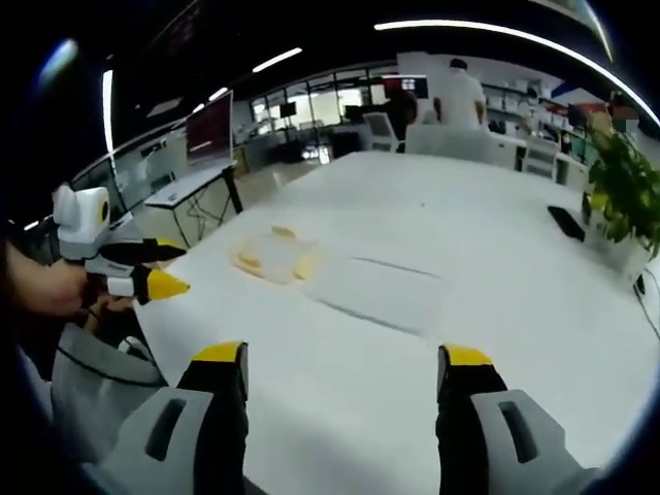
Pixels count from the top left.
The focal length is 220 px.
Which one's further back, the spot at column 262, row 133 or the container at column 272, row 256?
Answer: spot at column 262, row 133
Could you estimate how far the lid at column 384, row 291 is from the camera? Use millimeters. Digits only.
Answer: 299
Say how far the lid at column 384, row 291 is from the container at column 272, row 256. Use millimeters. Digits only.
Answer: 220
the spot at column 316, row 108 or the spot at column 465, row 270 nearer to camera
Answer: spot at column 465, row 270
